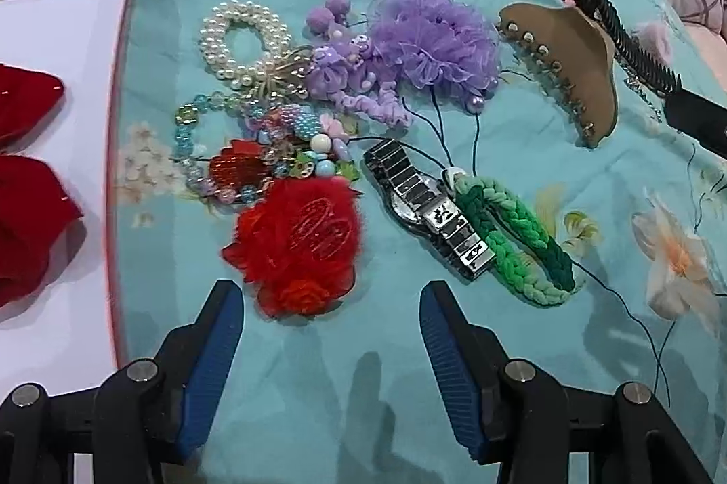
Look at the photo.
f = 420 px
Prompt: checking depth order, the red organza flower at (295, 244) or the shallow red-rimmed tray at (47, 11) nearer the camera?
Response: The closer one is the red organza flower.

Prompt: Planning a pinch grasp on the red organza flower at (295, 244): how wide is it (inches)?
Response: About 2.2 inches across.

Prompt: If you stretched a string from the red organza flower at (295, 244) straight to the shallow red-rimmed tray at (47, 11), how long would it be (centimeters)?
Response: About 20.3 centimeters, straight-line.

